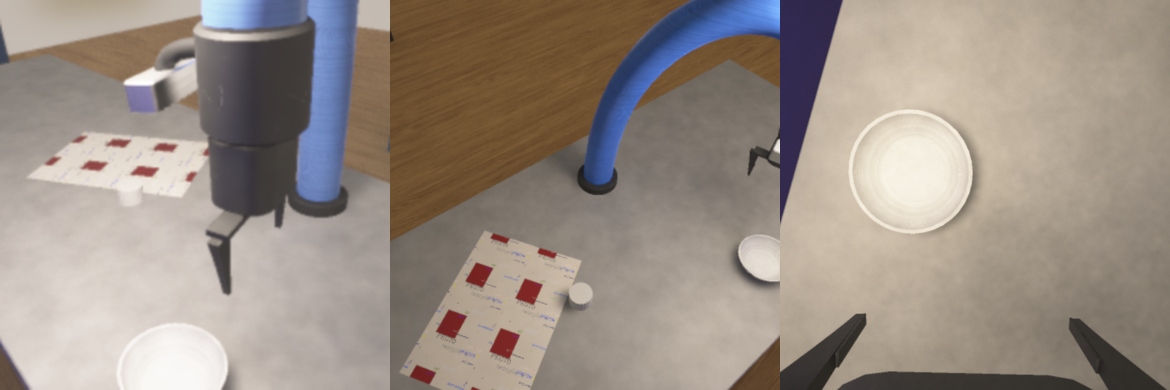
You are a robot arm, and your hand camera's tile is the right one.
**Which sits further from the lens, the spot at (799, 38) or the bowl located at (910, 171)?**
the spot at (799, 38)

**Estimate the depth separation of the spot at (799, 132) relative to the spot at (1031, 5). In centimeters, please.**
40.9 centimeters

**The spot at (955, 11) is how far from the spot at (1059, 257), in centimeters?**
24.6 centimeters

